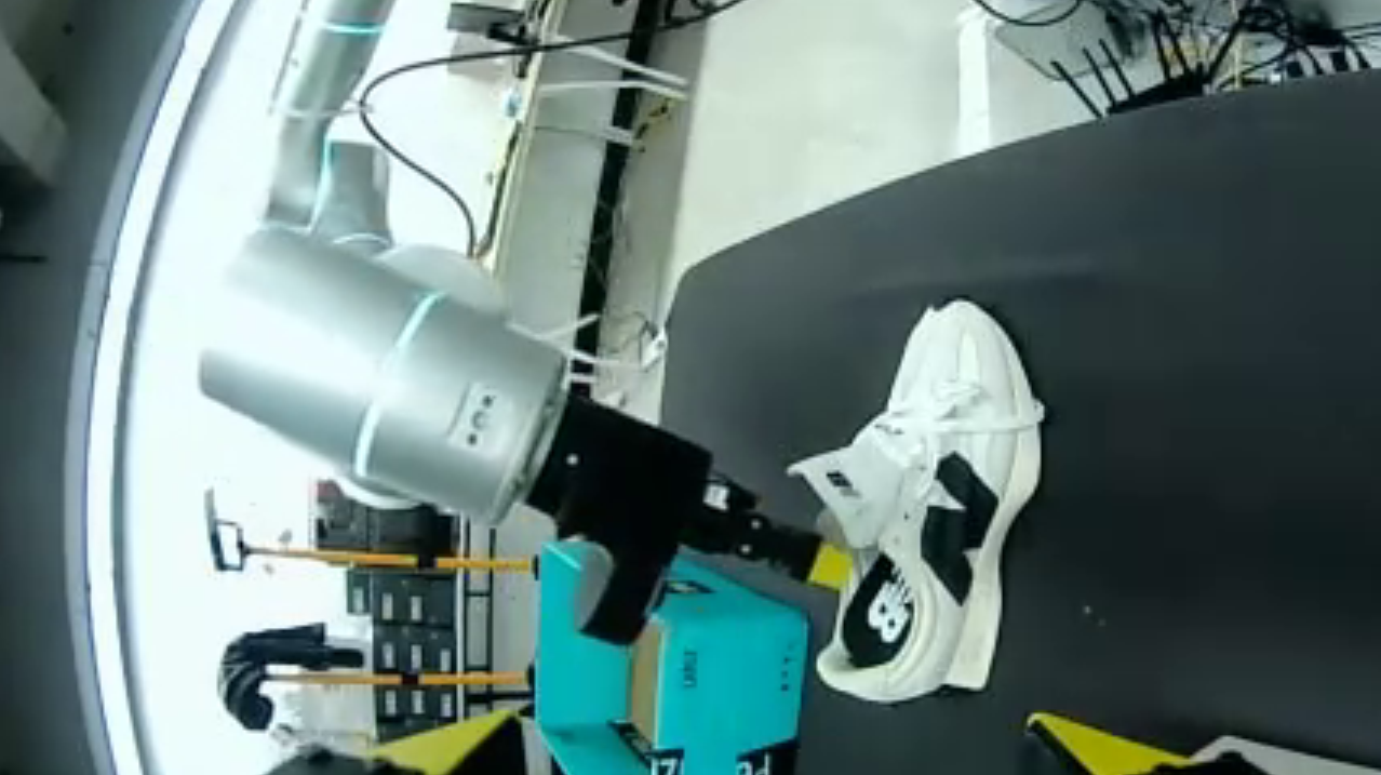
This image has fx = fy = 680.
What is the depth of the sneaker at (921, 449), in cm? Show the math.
True span ≈ 27.9 cm
Opposite edges: (859, 694), (958, 304)
Span in the image = sqrt((958 - 859)^2 + (694 - 304)^2) = 402 px
Distance from the camera = focal length * true span / span in the image = 680 * 27.9 / 402 = 47.2 cm
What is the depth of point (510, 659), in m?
3.231
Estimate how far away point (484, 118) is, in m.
2.947
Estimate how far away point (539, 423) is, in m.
0.296
